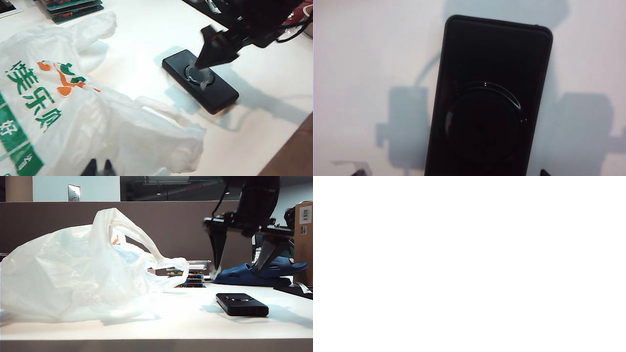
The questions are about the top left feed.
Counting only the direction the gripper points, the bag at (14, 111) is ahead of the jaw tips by 16.5cm.
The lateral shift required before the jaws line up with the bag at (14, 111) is 10.8cm to the left.
